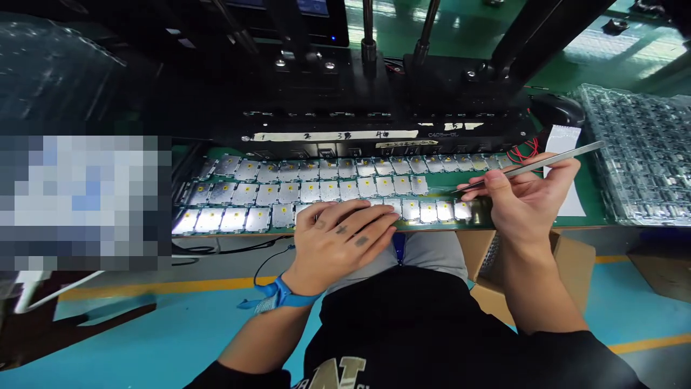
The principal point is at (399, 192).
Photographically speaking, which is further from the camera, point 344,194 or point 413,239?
point 413,239

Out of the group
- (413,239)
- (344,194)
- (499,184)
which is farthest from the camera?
(413,239)

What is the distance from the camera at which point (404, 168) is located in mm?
230

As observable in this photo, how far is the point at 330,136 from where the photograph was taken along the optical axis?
17.4 centimetres

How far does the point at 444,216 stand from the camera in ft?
0.716

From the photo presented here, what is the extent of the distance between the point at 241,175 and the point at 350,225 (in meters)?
0.157

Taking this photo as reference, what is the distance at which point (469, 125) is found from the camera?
0.205 m

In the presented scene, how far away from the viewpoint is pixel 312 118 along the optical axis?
16.9 centimetres

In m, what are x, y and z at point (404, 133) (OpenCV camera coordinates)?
(0.005, -0.087, 0.186)

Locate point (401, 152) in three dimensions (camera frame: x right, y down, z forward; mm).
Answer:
(4, -74, 234)

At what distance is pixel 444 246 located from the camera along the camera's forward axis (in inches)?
17.47

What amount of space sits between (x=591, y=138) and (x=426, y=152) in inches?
11.30

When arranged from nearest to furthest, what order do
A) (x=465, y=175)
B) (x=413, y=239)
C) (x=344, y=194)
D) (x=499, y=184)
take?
(x=499, y=184) < (x=344, y=194) < (x=465, y=175) < (x=413, y=239)

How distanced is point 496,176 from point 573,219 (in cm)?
19.7

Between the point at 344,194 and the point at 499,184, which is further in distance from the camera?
the point at 344,194

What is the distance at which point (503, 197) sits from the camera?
16.8cm

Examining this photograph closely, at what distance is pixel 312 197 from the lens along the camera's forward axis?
0.656 ft

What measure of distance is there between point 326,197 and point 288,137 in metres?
0.090

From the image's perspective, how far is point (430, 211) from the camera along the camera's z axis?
217 millimetres

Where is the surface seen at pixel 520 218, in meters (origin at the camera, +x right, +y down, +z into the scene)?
(0.116, 0.032, 0.162)

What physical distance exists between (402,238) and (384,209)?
41.7 cm

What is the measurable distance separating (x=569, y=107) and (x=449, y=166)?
0.247 meters
